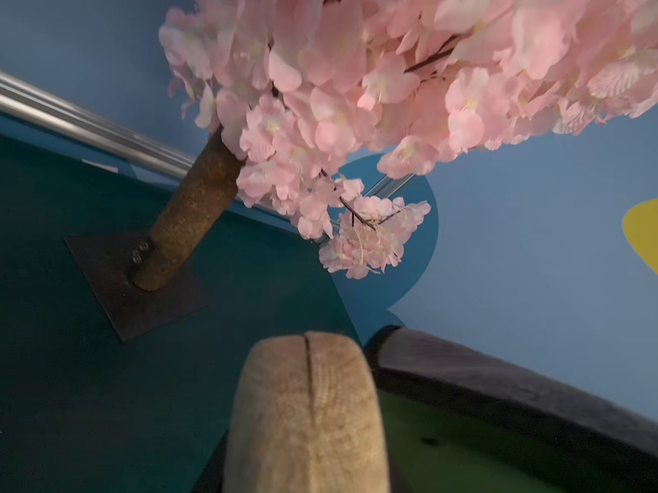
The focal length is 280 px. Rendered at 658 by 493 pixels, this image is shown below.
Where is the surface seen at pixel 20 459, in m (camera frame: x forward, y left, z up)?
(0.189, 0.248, -0.159)

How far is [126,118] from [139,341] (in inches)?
11.45

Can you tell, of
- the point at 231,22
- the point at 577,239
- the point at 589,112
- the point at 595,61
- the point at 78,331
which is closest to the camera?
the point at 231,22

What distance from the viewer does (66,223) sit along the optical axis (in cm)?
31.9

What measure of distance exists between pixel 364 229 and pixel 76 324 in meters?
0.329

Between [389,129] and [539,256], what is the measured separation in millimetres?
531

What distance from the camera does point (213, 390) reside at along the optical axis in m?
0.340

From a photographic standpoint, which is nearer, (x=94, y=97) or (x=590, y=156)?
(x=94, y=97)

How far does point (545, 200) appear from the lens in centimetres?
59.1

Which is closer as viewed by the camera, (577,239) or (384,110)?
(384,110)

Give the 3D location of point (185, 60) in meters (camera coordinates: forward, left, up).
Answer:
(0.190, 0.098, 0.117)

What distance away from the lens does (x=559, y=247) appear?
0.567 metres

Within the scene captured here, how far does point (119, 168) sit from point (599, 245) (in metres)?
0.807

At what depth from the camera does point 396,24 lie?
158mm

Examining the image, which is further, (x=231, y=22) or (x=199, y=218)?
(x=199, y=218)

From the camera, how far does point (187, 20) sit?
18.0 cm

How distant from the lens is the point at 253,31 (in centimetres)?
16.1

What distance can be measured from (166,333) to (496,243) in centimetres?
61.8

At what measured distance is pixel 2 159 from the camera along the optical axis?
304 mm

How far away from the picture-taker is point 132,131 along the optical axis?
0.369 meters

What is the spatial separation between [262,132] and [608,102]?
23.3 cm

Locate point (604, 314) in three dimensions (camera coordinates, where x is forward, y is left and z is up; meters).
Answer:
(0.521, -0.449, -0.108)

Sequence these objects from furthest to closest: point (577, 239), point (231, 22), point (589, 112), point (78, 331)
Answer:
point (577, 239), point (78, 331), point (589, 112), point (231, 22)
